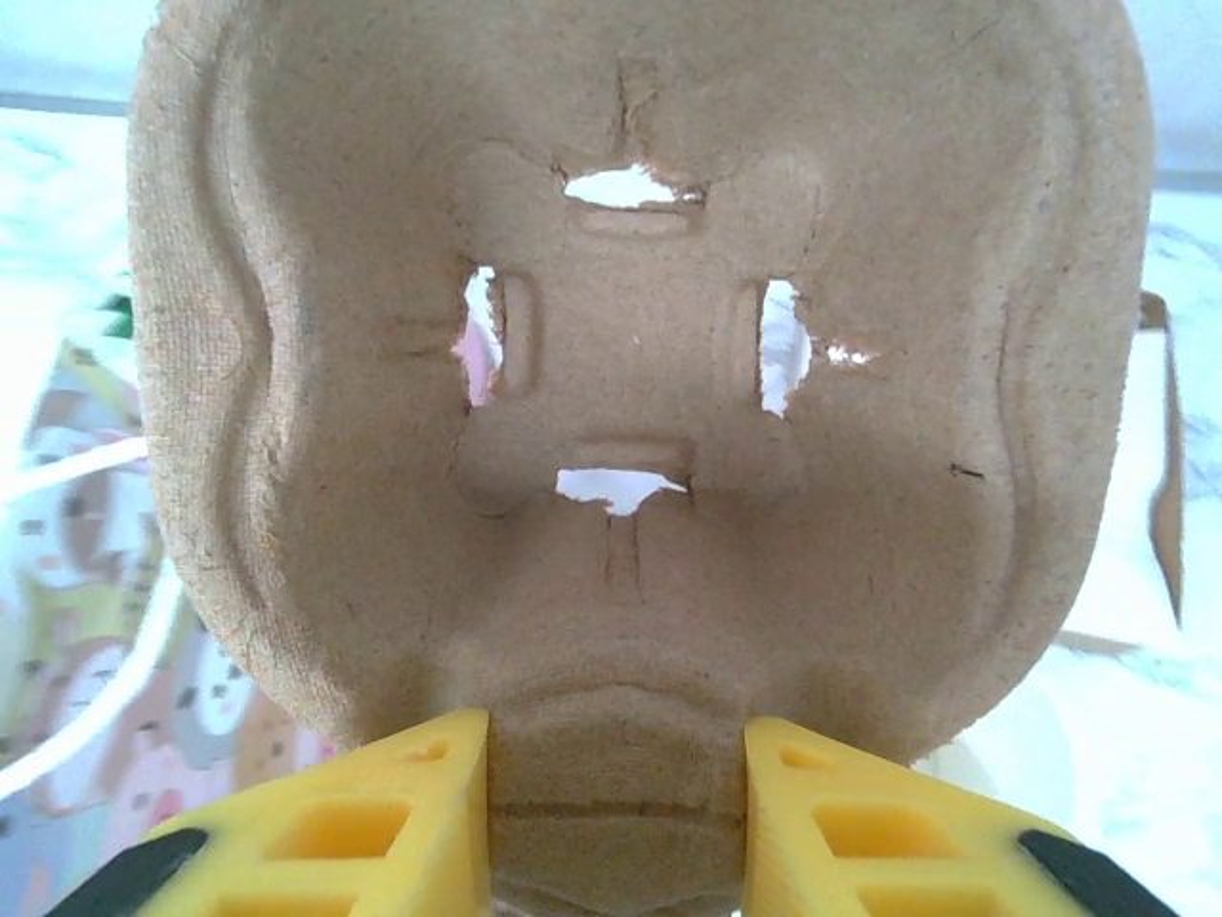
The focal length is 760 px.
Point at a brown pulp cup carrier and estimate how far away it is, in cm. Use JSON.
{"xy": [631, 383], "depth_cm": 11.2}
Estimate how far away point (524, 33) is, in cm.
8.7
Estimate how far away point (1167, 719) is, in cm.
40.9
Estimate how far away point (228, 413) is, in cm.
8.0
